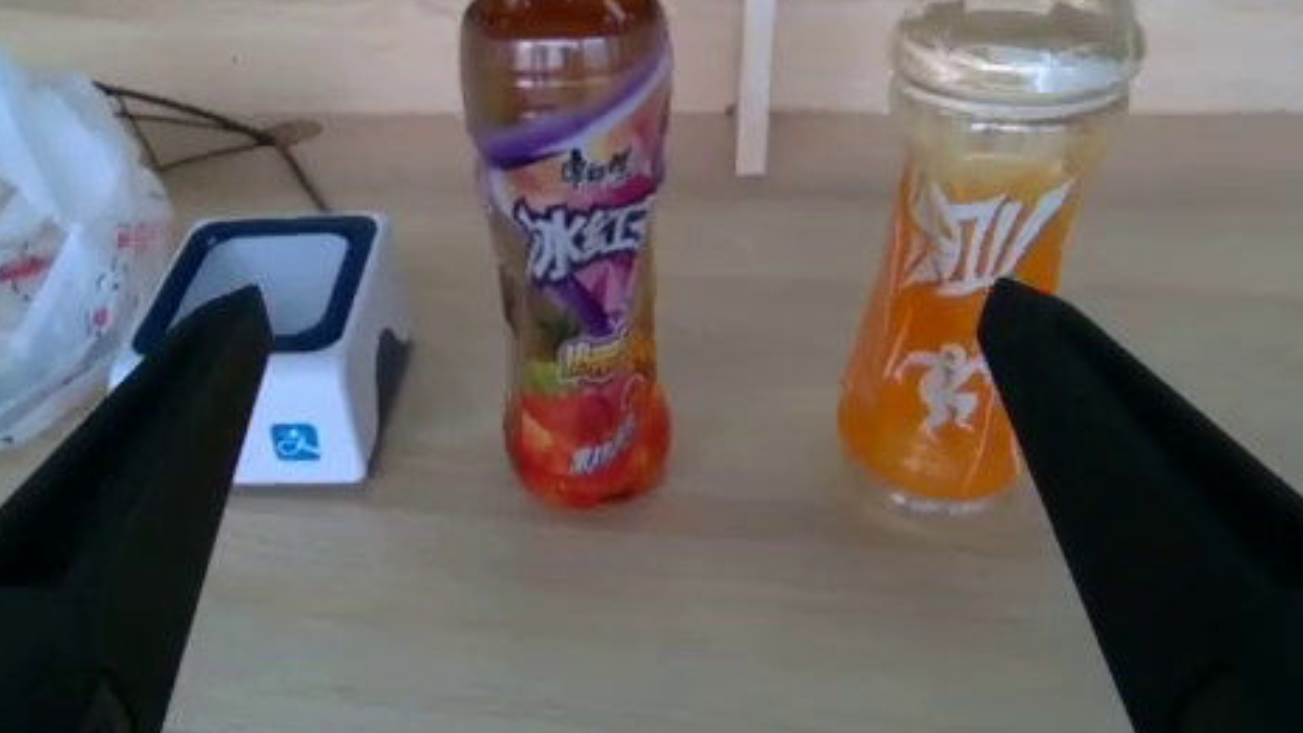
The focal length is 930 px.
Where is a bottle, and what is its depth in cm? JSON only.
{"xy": [563, 26], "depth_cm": 25.4}
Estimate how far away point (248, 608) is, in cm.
33.0
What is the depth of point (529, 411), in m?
0.34
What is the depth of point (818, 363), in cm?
41.9
